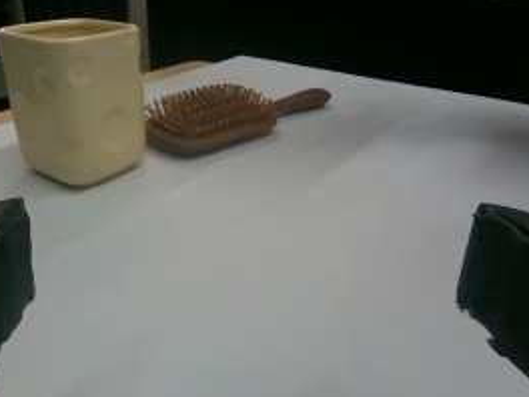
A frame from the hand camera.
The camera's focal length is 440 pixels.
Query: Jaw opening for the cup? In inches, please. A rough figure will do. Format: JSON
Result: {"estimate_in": 4}
